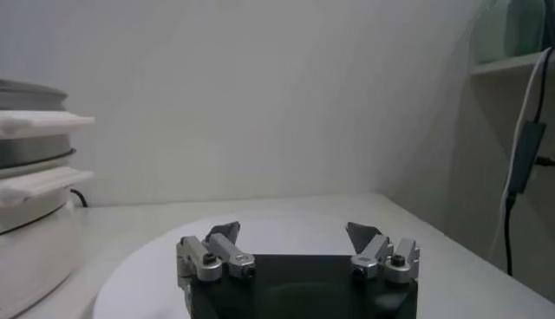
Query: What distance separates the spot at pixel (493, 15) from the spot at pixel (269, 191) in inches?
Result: Around 23.9 inches.
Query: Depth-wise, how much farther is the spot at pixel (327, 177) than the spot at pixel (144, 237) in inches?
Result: Around 8.0 inches.
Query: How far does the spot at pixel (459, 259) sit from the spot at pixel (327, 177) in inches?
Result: Around 12.7 inches.
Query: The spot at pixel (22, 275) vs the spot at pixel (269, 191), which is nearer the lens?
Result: The spot at pixel (22, 275).
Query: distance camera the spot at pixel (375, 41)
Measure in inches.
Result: Around 23.8 inches.
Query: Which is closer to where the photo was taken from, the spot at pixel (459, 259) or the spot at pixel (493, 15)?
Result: The spot at pixel (459, 259).
